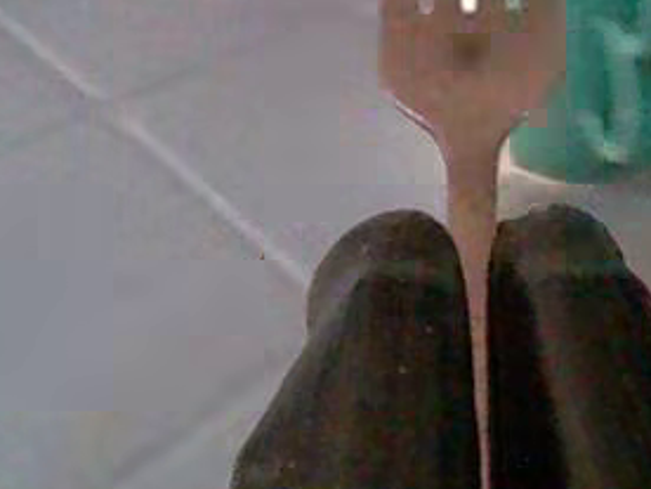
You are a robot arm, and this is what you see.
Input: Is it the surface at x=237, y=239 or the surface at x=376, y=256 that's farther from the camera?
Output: the surface at x=237, y=239
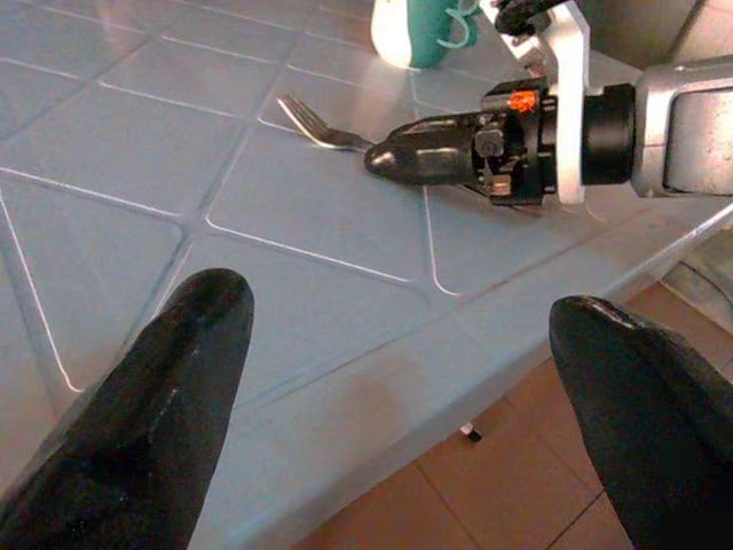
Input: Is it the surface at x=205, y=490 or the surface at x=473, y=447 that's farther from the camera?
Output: the surface at x=473, y=447
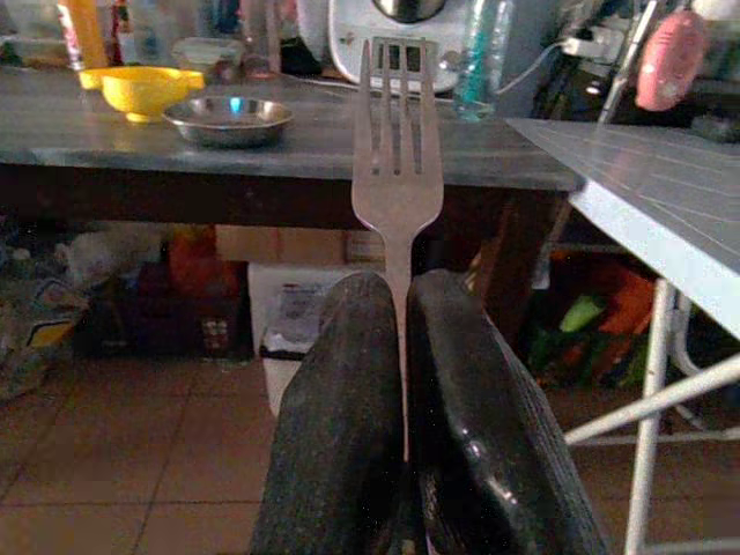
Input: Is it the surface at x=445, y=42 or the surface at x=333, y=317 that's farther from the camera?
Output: the surface at x=445, y=42
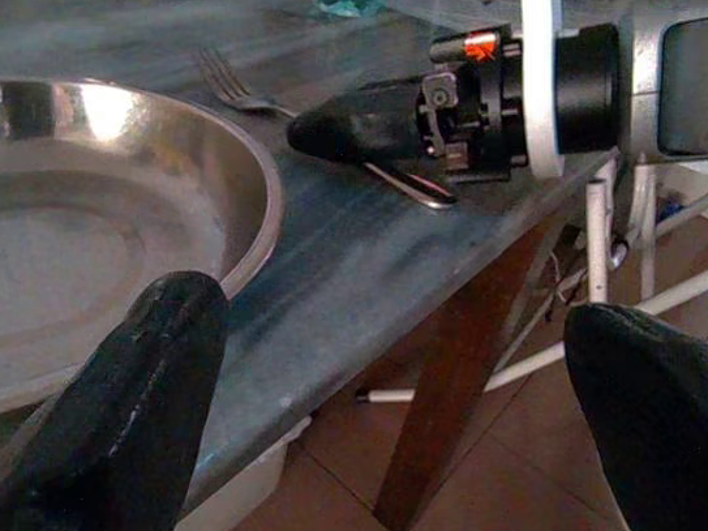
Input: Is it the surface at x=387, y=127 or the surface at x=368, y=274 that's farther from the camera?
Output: the surface at x=387, y=127
